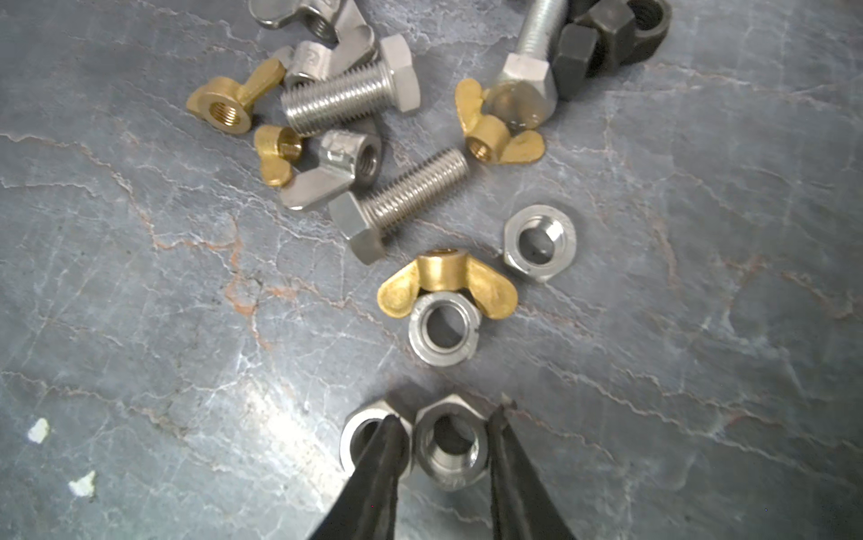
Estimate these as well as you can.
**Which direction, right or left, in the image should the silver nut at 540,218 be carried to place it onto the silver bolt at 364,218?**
left

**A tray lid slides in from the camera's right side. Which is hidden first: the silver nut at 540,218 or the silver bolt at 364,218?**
the silver nut

